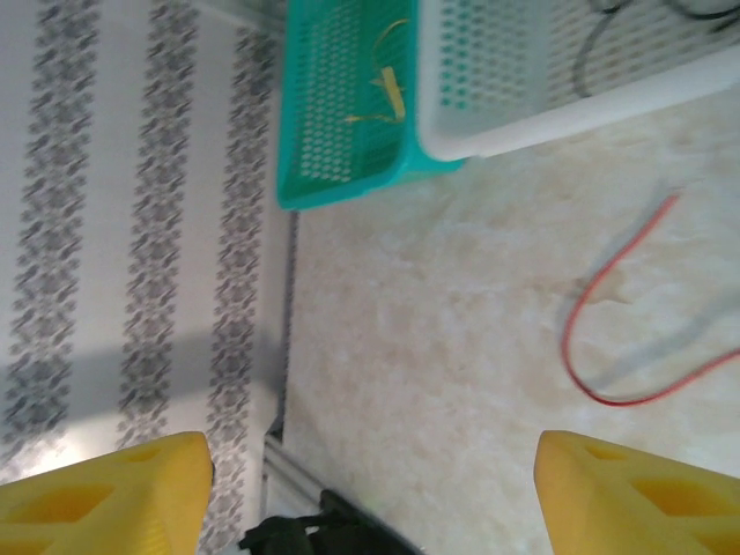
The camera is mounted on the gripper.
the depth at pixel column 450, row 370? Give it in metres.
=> 0.453 m
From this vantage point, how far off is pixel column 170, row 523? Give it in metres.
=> 0.076 m
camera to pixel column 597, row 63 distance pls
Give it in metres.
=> 0.338 m
